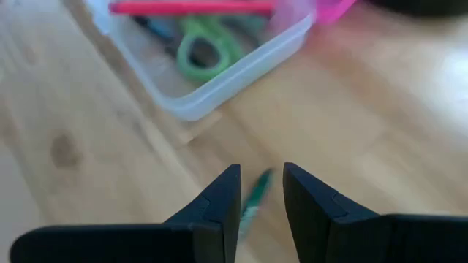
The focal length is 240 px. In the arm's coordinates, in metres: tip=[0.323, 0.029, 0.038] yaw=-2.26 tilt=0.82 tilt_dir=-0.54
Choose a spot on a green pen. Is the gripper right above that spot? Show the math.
Green pen: at (251, 201)
Spot straight below the gripper: (267, 195)
Error right in the picture ≈ -0.011 m
Error up in the picture ≈ -0.004 m
Picture right, in the arm's axes = (cos(yaw), sin(yaw)) = (cos(-2.26), sin(-2.26)) = (-0.636, -0.772)
Picture up, in the arm's axes = (-sin(yaw), cos(yaw)) = (0.772, -0.636)
Move = error right × picture right + error up × picture up = -0.011 × (-0.636, -0.772) + (-0.004) × (0.772, -0.636) = (0.004, 0.011) m
Target = tip + move = (0.323, 0.029) + (0.004, 0.011) = (0.327, 0.040) m
Length of the move = √(0.004² + 0.011²) = 0.012 m
Lined up (within 0.02 m)? 0.012 < 0.02, so yes
